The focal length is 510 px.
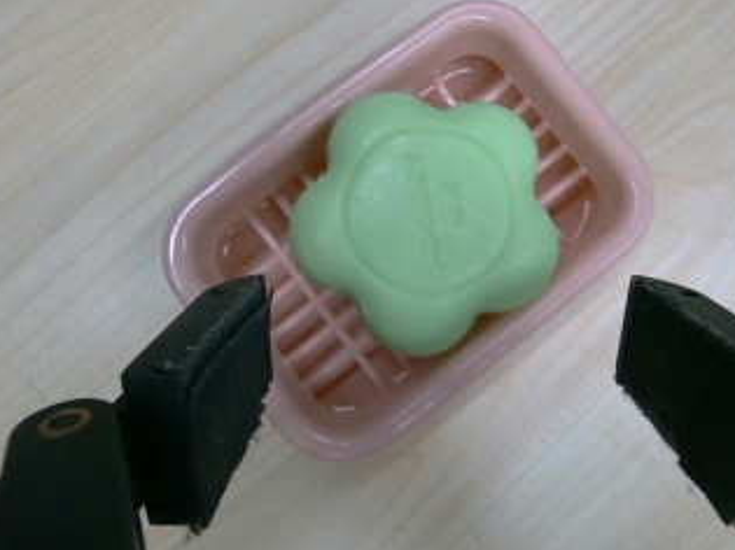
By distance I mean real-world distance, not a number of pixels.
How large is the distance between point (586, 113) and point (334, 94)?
0.069 m

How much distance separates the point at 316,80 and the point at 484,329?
0.101 meters

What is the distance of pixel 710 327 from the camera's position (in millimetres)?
72

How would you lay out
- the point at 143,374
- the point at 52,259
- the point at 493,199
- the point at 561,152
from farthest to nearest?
the point at 52,259 → the point at 561,152 → the point at 493,199 → the point at 143,374

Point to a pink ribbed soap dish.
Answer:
(610, 171)

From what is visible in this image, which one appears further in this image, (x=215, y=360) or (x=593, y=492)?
(x=593, y=492)

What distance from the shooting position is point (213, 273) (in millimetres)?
143

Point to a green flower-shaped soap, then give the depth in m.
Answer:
(428,236), 0.115 m

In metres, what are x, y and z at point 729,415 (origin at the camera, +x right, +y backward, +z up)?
(0.051, -0.068, -0.020)

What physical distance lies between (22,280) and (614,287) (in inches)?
7.67

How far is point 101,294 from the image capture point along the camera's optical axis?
0.170m

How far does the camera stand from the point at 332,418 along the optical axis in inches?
5.57

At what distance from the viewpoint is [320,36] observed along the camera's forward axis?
0.565 feet

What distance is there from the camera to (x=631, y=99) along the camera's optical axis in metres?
0.167

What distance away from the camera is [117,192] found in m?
0.172

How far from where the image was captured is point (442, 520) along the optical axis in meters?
0.160

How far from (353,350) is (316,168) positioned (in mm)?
55

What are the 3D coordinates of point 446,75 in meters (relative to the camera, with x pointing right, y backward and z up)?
(0.026, -0.161, 0.064)

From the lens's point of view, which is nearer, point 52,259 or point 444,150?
point 444,150
